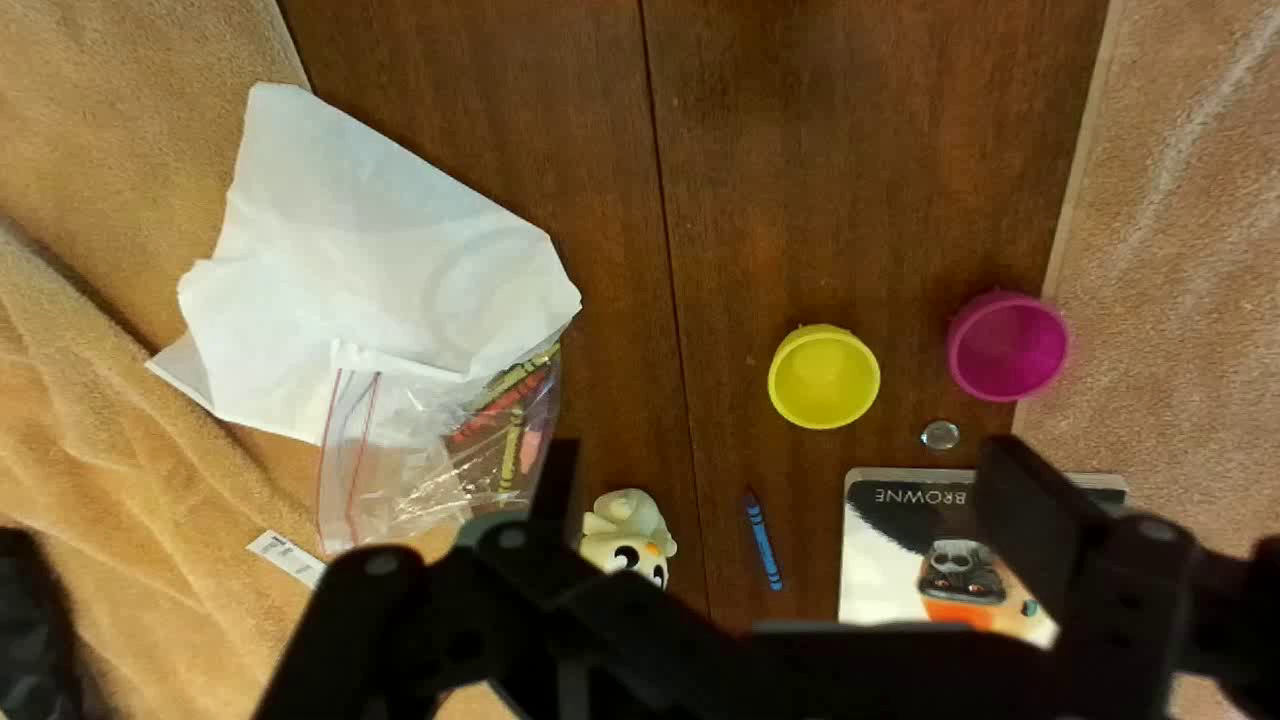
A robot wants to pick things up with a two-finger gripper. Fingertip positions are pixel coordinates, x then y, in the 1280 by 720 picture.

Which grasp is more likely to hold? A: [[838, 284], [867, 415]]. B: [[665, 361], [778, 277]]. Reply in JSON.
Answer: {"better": "A", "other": "misses"}

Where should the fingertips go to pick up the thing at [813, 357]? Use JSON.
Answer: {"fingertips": [[749, 373], [890, 346]]}

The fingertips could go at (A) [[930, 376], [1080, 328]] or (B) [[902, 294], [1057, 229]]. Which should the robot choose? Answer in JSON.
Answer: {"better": "A", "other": "slips"}

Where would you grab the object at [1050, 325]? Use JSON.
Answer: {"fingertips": [[930, 372], [1068, 291]]}

